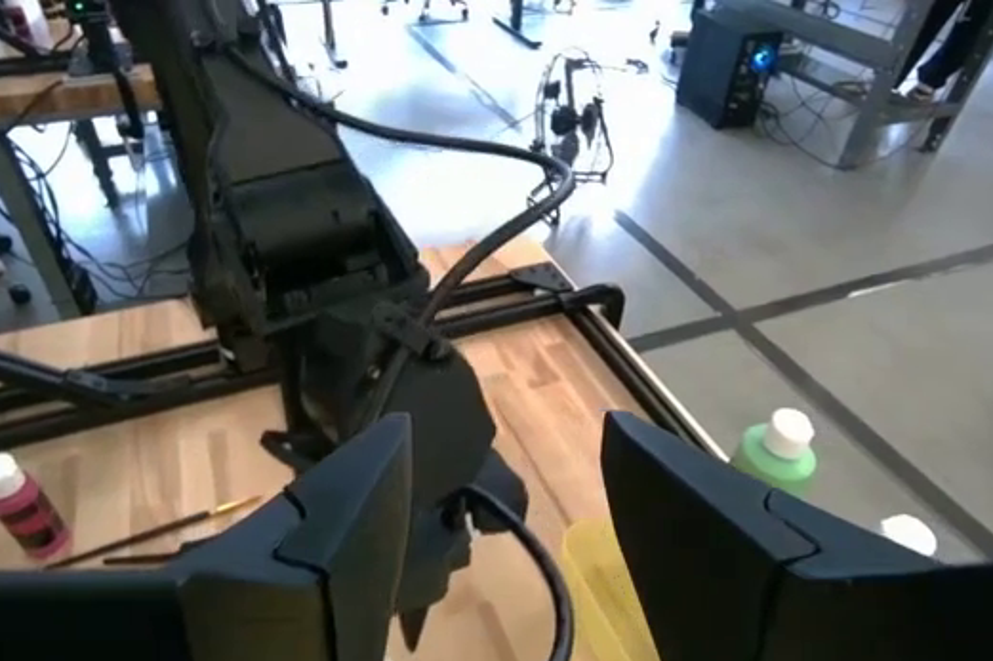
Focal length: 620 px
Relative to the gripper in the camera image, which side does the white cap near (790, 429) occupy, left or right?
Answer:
right
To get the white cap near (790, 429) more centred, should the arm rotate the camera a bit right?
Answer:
yes
